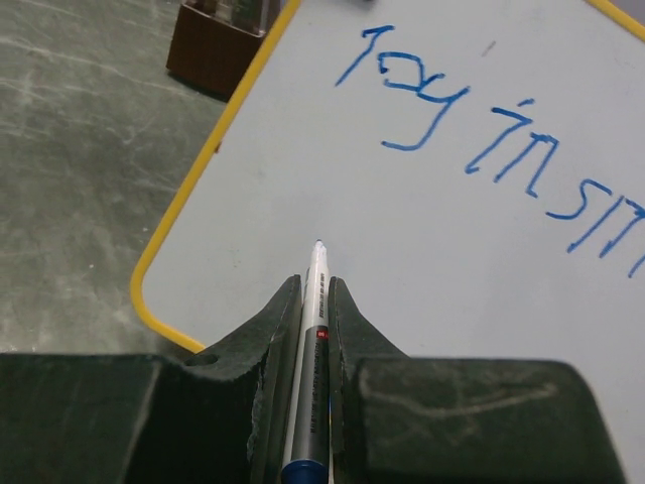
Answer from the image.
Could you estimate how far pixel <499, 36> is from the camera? I'd say 21.7 cm.
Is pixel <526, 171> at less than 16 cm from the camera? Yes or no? no
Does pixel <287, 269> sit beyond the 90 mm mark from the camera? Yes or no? yes
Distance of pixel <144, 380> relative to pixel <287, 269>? ~17.9 cm
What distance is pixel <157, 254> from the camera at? The camera is 20.6 cm from pixel <157, 254>.
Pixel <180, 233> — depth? Its depth is about 20.7 cm.
